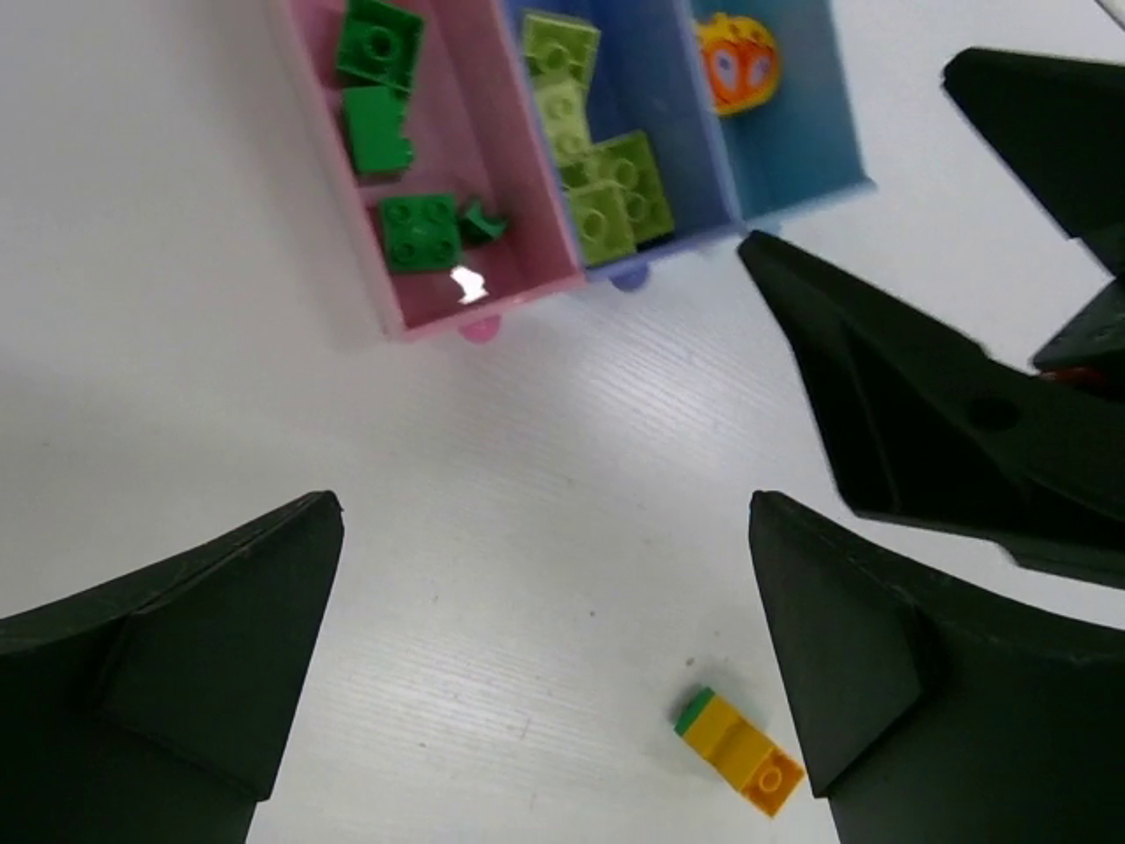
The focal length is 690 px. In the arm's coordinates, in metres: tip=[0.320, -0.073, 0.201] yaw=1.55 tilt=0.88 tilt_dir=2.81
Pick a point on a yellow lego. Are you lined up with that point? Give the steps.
Yellow lego: pixel (751, 763)
Going straight down, the gripper lands at: (415, 442)
Gap right in the image ≈ 0.163 m
Gap up in the image ≈ -0.170 m
Image right, in the arm's axes = (cos(yaw), sin(yaw)) = (cos(1.55), sin(1.55)) = (0.021, 1.000)
Image up, in the arm's axes = (-sin(yaw), cos(yaw)) = (-1.000, 0.021)
Move = gap right · image right + gap up · image up = 0.163 · (0.021, 1.000) + (-0.170) · (-1.000, 0.021) = (0.173, 0.159) m
Goal = tip + move = (0.320, -0.073) + (0.173, 0.159) = (0.493, 0.086) m
Length of the move = √(0.173² + 0.159²) = 0.235 m
Lined up (within 0.02 m)? 0.235 ≥ 0.02, so no
